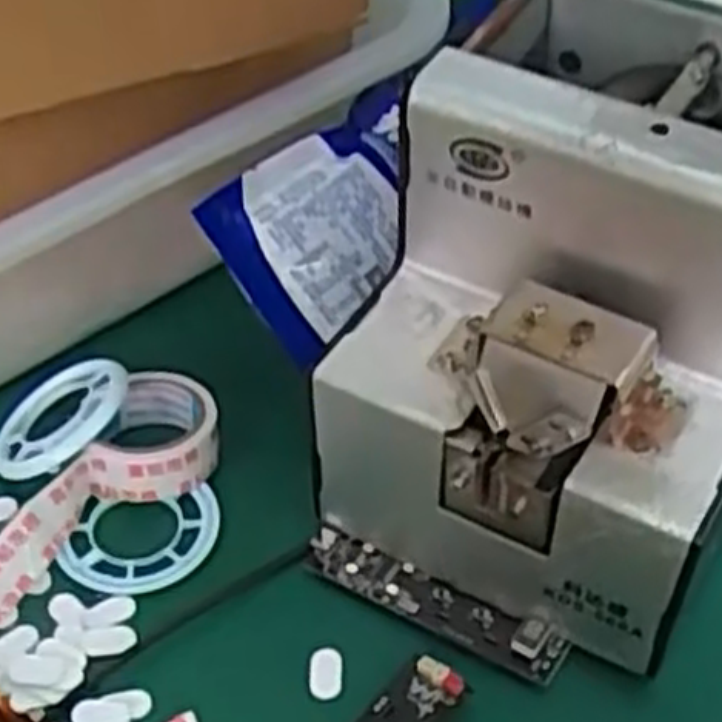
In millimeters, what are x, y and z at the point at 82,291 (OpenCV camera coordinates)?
(-103, -25, 448)

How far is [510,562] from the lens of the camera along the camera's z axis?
1.305ft

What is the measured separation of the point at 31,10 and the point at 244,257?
5.19 inches

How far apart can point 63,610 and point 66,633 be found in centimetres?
1.1

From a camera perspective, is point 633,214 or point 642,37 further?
point 642,37

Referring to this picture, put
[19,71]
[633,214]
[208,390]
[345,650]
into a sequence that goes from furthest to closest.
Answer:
[19,71], [208,390], [345,650], [633,214]

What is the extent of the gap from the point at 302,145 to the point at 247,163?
0.026 m

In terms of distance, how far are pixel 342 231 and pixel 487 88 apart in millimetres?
118

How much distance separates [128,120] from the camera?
42.2cm

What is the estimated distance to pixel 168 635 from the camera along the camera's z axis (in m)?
0.381

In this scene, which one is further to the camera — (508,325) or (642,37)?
(642,37)

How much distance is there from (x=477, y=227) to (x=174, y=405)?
0.145 meters

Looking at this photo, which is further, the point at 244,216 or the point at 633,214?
the point at 244,216

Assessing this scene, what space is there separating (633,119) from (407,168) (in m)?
0.070

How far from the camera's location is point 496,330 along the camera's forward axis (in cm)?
34.3

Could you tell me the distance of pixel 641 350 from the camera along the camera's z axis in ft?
1.082

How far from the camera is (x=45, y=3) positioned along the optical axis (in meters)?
0.467

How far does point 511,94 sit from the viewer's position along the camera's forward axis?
336 millimetres

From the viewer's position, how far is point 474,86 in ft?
1.119

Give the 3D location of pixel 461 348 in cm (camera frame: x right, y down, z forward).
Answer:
(3.0, -0.3, 35.5)

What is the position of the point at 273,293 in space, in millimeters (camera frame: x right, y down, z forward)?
(-32, -24, 438)

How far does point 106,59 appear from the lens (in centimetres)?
53.7

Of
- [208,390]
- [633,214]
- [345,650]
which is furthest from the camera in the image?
[208,390]
